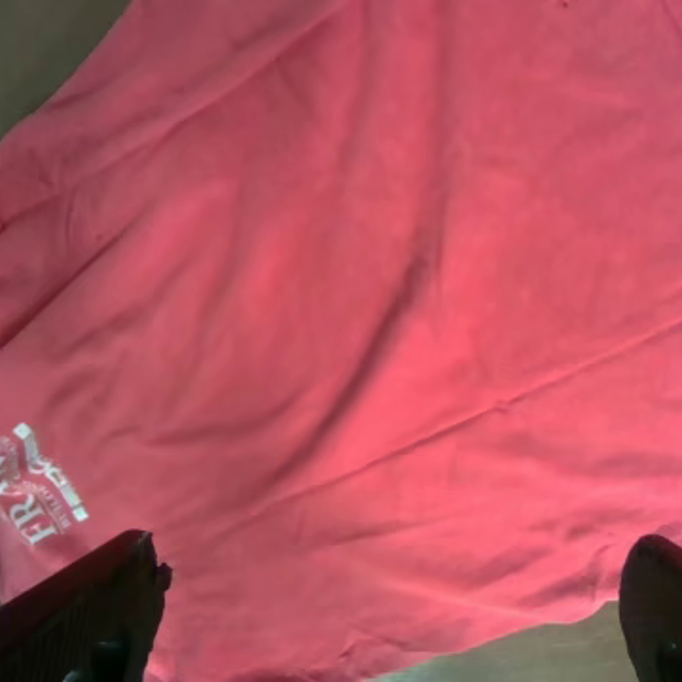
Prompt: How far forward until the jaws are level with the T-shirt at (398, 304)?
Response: 9.3 in ahead.

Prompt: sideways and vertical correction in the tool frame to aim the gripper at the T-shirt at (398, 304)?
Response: Move 0.1 in right and 1.9 in down.

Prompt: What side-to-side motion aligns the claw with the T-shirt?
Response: 0.1 in right.

